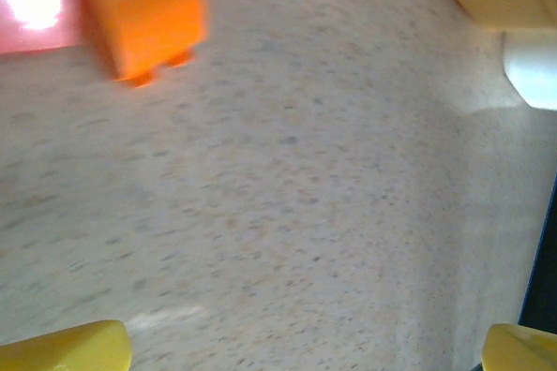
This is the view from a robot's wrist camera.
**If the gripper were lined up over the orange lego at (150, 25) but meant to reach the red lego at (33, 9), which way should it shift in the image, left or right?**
left

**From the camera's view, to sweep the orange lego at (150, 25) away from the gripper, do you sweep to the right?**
no

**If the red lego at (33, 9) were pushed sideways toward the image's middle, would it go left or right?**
right

